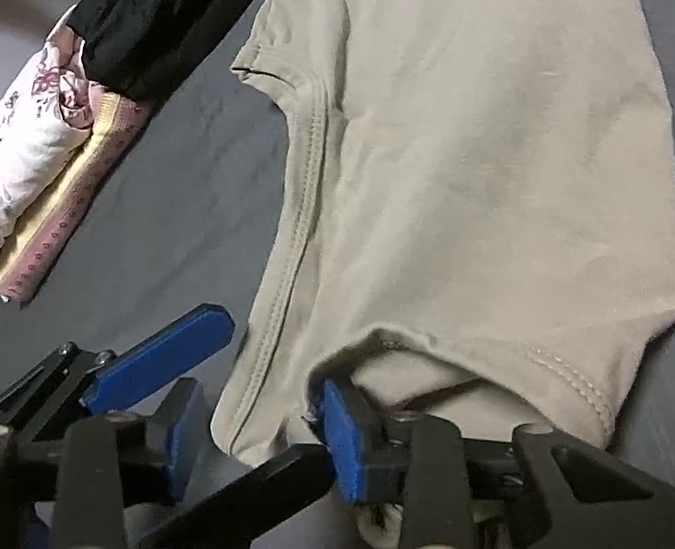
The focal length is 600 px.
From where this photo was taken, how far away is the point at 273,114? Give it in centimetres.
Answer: approx. 28.9 centimetres
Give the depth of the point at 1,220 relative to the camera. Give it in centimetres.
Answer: approx. 44.7 centimetres
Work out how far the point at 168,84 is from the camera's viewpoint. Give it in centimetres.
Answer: approx. 38.3 centimetres
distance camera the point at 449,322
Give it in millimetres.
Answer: approx. 169 millimetres
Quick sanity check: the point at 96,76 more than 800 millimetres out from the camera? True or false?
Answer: false
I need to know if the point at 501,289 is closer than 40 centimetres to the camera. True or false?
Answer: true
